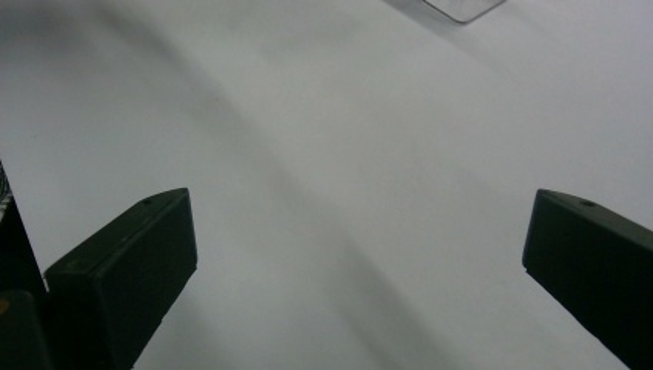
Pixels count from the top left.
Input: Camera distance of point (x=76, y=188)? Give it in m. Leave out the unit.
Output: 0.18
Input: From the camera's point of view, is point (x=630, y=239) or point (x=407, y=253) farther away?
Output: point (x=407, y=253)
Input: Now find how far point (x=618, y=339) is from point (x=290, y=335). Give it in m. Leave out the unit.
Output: 0.12
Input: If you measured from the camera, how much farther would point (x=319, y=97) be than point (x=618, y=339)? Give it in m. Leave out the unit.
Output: 0.15
